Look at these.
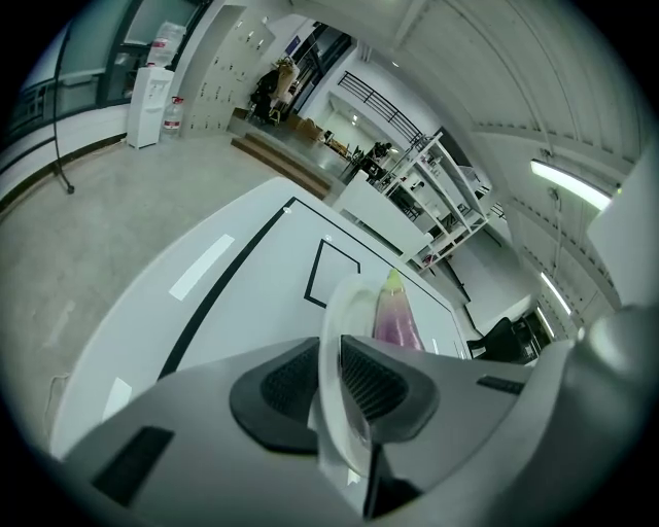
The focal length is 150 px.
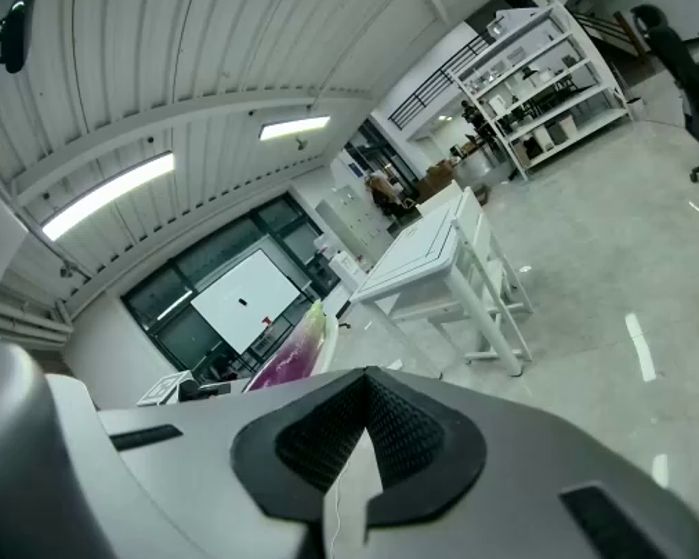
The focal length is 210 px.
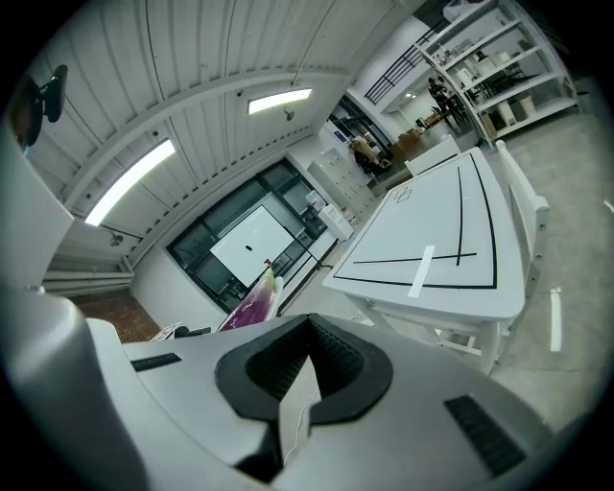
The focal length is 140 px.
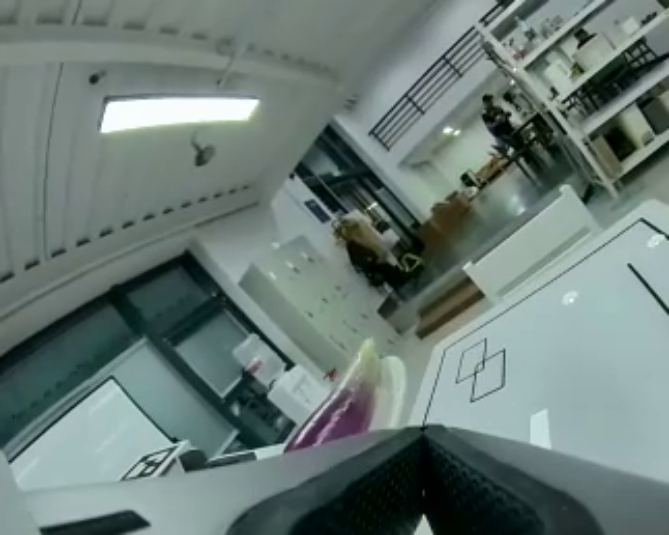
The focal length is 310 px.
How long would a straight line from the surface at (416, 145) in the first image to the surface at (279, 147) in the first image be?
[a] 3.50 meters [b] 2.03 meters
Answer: b
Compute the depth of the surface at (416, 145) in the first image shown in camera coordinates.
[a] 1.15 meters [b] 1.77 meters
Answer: b
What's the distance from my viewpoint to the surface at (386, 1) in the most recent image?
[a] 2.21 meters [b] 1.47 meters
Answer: a
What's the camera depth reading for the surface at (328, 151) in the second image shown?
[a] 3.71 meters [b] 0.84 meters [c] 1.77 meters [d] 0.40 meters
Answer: a
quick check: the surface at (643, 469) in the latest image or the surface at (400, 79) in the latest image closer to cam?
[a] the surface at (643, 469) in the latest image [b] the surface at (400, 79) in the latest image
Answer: a
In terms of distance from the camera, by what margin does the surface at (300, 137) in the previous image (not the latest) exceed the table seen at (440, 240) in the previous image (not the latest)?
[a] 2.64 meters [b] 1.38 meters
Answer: a
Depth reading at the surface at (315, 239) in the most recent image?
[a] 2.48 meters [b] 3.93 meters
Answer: b
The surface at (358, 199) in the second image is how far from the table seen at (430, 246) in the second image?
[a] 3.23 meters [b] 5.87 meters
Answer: a
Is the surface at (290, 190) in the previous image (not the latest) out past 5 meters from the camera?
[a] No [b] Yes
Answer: a
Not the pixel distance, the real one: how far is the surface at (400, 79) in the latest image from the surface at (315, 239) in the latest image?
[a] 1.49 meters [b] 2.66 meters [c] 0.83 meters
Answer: b
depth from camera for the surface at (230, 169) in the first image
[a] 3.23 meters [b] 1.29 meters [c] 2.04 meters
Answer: b
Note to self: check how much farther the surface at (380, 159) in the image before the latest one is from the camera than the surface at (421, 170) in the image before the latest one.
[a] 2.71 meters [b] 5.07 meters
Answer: a
